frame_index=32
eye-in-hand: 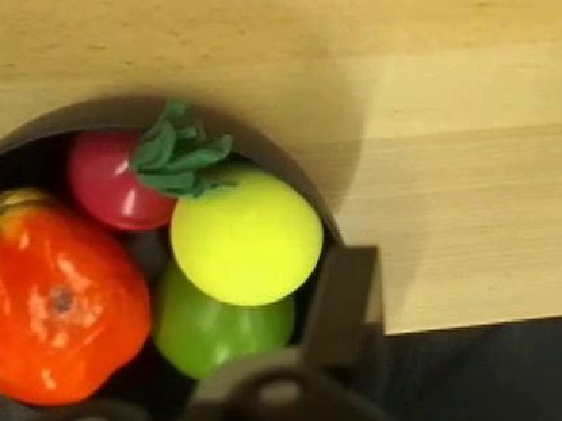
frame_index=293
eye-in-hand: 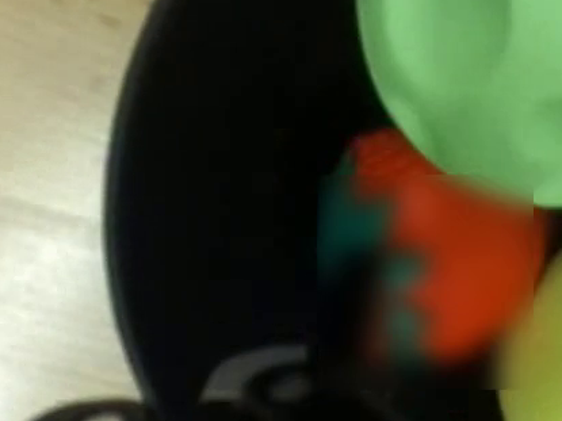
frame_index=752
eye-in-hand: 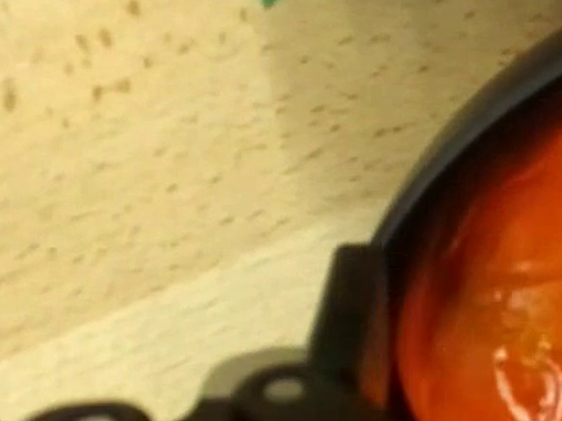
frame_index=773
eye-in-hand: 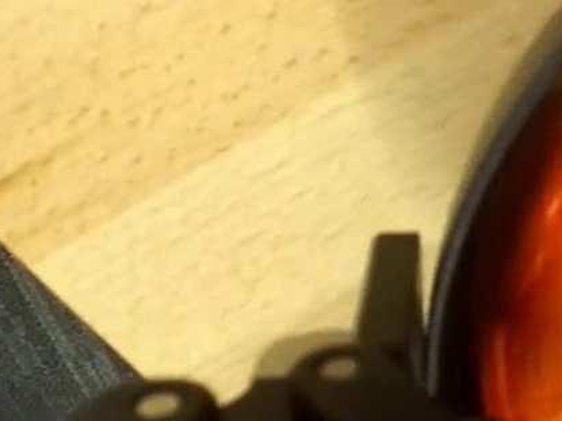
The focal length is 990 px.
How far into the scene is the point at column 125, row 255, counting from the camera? 241 mm.
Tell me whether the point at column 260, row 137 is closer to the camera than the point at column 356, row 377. No.
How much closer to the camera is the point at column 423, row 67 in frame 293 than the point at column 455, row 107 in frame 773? 58 mm.
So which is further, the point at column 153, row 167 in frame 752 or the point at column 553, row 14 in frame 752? The point at column 153, row 167 in frame 752.
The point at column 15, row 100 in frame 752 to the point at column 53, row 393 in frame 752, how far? 75 mm.
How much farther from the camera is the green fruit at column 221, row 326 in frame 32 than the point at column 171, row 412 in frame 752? 191 mm.
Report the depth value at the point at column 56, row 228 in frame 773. 242 mm.
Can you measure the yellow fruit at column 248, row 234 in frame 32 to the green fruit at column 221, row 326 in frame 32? 61 mm.
